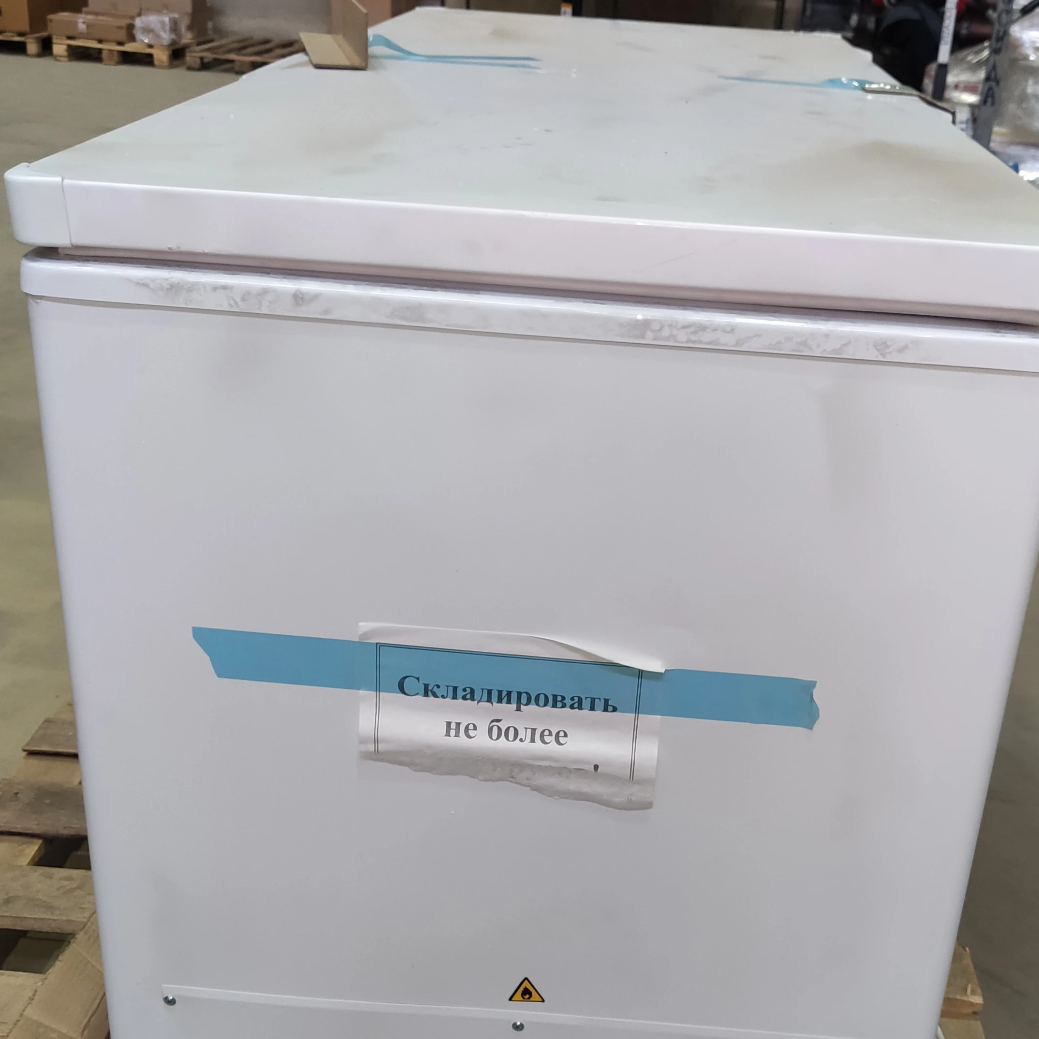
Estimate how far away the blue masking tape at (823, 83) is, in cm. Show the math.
Endpoints: (723, 75), (921, 93)
True size ≈ 20.8 cm
Size in the image = √((921 - 723)² + (93 - 75)²) = 199 px
Focal length ≈ 1450 px
Depth = focal length · true size / size in the image = 1450 · 20.8 / 199 = 151.6 cm
